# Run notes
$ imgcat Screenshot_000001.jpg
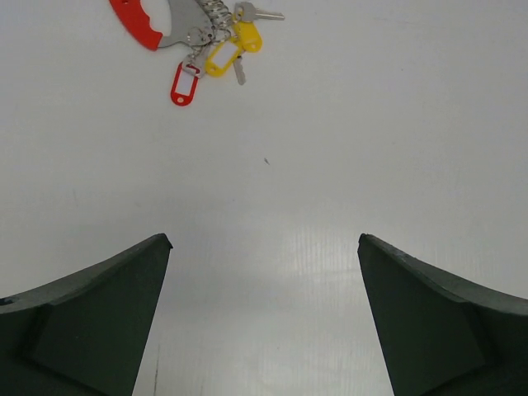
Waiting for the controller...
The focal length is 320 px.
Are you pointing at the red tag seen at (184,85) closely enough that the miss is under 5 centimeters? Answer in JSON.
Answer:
{"value": false}
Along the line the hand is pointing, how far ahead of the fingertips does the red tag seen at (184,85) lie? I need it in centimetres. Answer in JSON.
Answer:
{"value_cm": 21.5}
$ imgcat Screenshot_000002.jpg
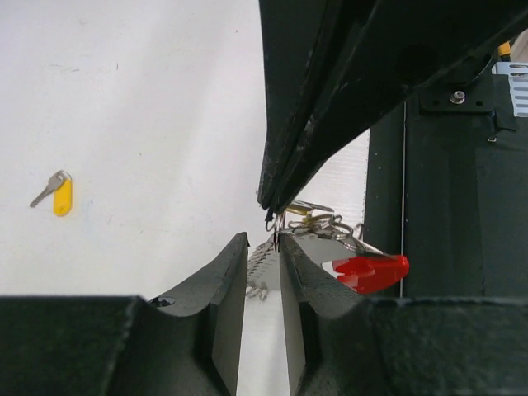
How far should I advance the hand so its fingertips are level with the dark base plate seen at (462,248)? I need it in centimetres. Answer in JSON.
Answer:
{"value_cm": 6.5}
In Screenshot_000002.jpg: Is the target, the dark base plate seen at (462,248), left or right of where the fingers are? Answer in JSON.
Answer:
{"value": "right"}
